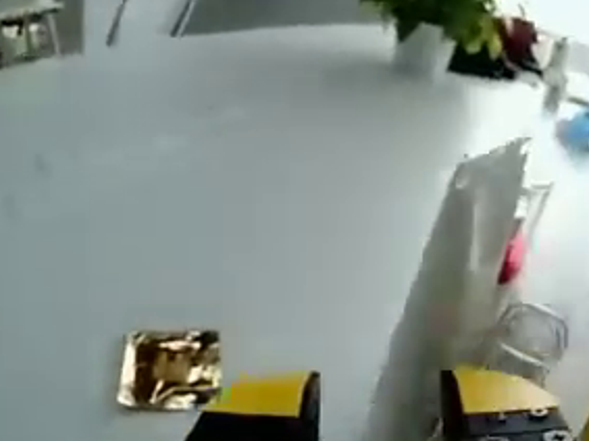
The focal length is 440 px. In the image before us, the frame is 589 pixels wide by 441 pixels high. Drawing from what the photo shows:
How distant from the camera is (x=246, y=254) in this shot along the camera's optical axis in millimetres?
362

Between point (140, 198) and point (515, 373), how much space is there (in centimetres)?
37.2

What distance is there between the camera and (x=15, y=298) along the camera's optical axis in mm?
287

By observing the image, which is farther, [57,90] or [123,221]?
[57,90]

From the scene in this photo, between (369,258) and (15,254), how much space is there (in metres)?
0.309

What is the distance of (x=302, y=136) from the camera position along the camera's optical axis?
1.909ft

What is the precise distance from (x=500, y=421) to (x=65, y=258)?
13.54 inches

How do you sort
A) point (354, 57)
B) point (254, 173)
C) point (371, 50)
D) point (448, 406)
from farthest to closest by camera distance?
point (371, 50) → point (354, 57) → point (254, 173) → point (448, 406)

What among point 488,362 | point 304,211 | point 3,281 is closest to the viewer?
point 488,362

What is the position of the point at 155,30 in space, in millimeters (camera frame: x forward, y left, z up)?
(1184, 434, 550)

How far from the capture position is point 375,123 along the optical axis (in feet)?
2.131

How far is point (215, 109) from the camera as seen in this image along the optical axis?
63.9 centimetres

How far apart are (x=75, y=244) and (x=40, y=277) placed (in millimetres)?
49

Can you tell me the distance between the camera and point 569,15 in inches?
68.36

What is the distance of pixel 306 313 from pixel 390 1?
81.9 centimetres

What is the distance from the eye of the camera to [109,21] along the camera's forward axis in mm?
2314

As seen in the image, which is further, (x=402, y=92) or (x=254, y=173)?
(x=402, y=92)

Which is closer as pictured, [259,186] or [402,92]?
[259,186]

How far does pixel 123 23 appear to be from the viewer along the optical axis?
1004 mm

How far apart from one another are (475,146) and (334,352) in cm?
45.6

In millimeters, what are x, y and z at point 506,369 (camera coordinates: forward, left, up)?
(136, -72, -54)

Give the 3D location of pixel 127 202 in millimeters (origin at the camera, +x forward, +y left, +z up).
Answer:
(409, 163, 15)

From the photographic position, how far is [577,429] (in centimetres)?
21.9
